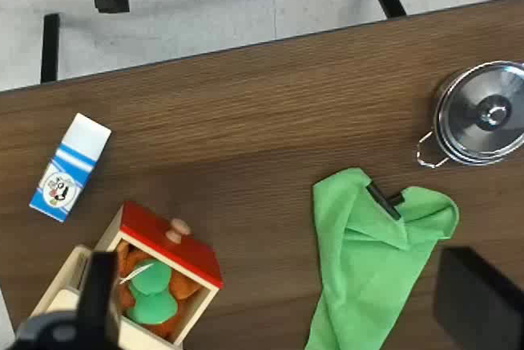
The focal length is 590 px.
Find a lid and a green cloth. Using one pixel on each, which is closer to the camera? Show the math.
Lid: pixel (489, 105), depth ≈ 57.7 cm
Green cloth: pixel (375, 248), depth ≈ 63.9 cm
Comparison: 57.7 < 63.9
Closer: lid
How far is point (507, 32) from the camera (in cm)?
56.9
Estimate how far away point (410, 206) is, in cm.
63.2
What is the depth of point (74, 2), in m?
1.230
